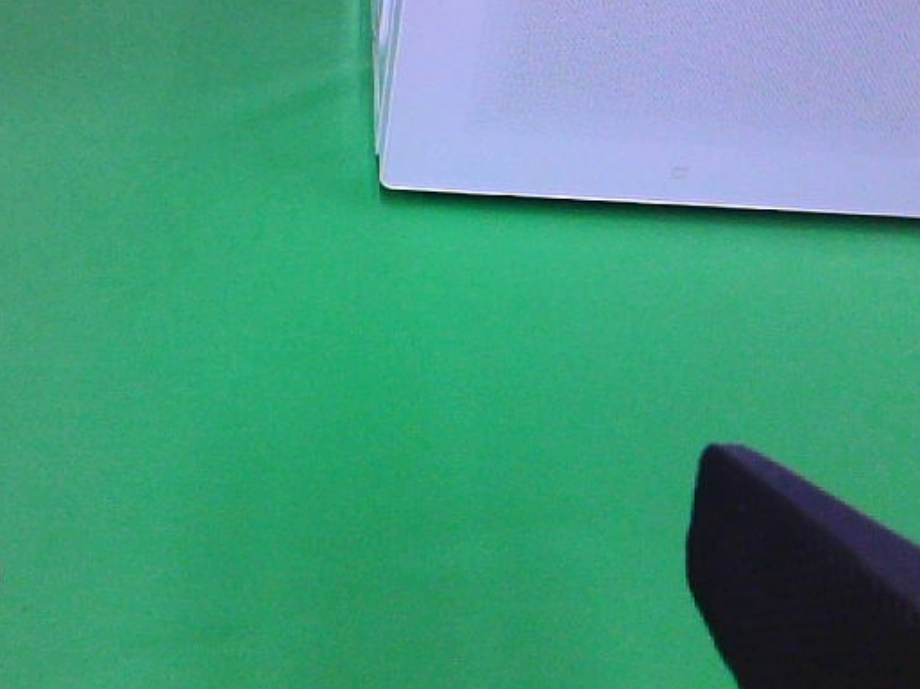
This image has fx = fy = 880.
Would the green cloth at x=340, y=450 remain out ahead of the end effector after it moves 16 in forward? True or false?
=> False.
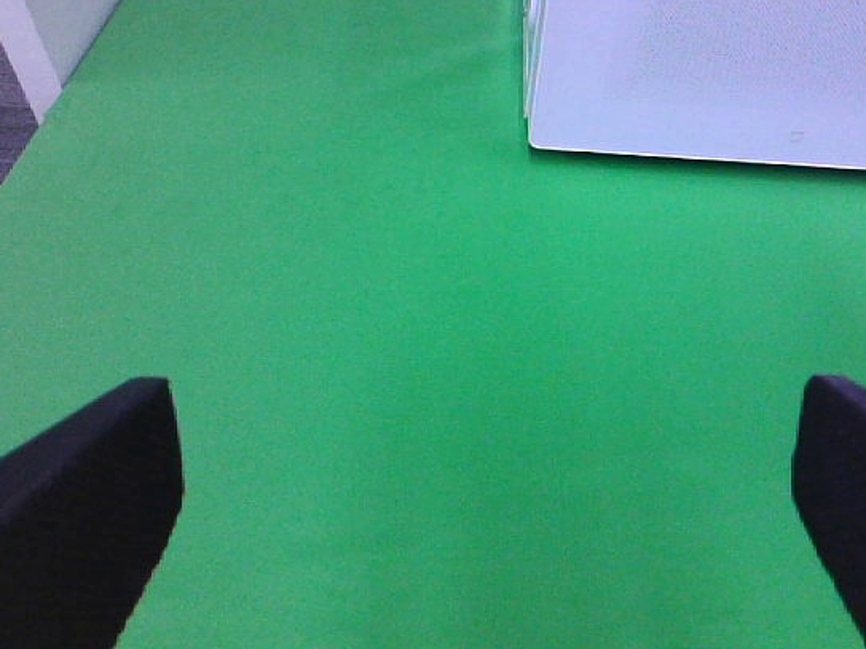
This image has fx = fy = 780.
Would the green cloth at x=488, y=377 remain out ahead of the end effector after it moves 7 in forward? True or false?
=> True.
